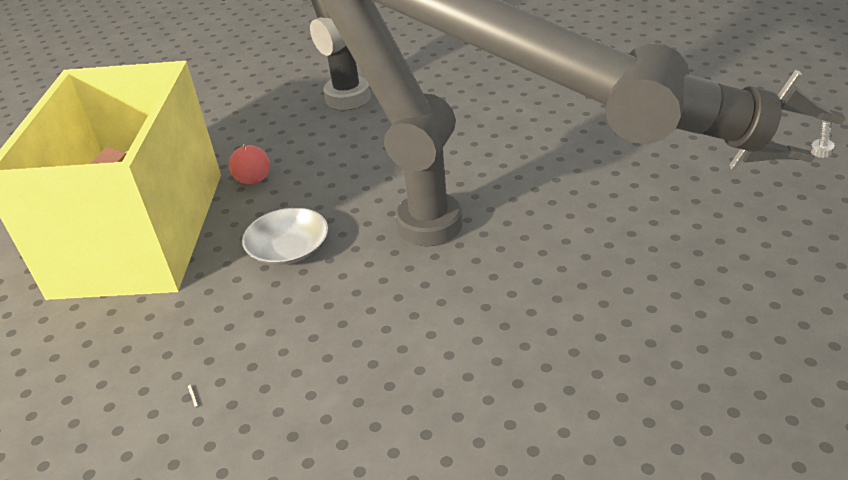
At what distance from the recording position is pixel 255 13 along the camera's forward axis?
1907 millimetres

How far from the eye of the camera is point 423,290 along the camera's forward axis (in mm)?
1074

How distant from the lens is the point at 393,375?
3.142ft

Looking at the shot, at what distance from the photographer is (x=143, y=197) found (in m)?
1.01

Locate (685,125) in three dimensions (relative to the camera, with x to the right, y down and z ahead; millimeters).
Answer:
(284, -124, 826)

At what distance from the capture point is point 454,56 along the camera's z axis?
1631 mm

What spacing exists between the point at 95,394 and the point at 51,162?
1.253ft

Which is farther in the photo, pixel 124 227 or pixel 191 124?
pixel 191 124

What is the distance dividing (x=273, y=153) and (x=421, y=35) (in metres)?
0.53

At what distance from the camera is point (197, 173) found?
1.23 metres

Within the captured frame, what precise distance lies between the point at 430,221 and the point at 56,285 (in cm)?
55.4

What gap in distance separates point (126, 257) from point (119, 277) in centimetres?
4.3

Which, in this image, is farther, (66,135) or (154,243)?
(66,135)

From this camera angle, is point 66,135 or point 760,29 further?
point 760,29

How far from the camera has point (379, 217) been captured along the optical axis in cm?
121.3

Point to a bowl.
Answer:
(285, 236)

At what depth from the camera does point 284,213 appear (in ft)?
3.94

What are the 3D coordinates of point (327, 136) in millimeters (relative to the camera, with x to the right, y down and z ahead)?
(-180, -193, 1419)
